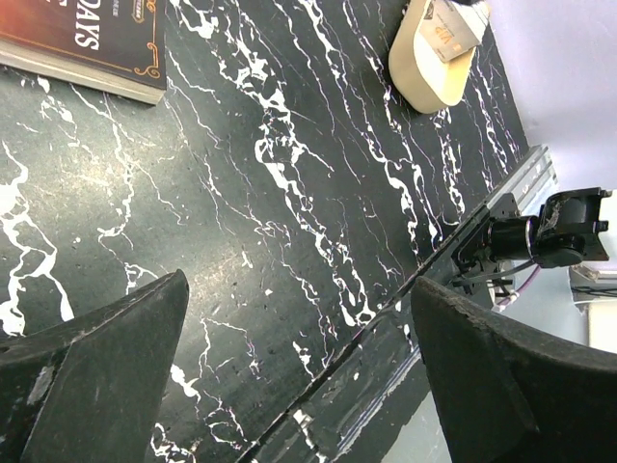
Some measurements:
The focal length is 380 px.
<question>The book located at x=103, y=45: how far in front of the fingers, along the direction the hand points? (in cm)</question>
<answer>In the pointing direction, the distance still to close between the jaws and the book located at x=103, y=45 is 17.0 centimetres.</answer>
<question>How far should the hand move laterally to line up with the book located at x=103, y=45? (in cm)</question>
<answer>The lateral shift required before the jaws line up with the book located at x=103, y=45 is 13.0 centimetres left.</answer>
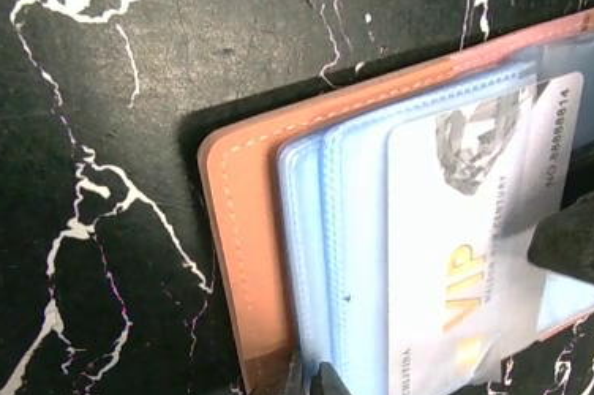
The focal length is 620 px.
<question>The white VIP card located at x=473, y=168: how far in front of the fingers, along the direction the hand points? (in cm)</question>
<answer>In the pointing direction, the distance still to close between the jaws and the white VIP card located at x=473, y=168 is 3.0 centimetres.</answer>
<question>How far should the hand move laterally to line up with the white VIP card located at x=473, y=168? (in cm)</question>
<answer>The lateral shift required before the jaws line up with the white VIP card located at x=473, y=168 is 3.8 centimetres right.</answer>
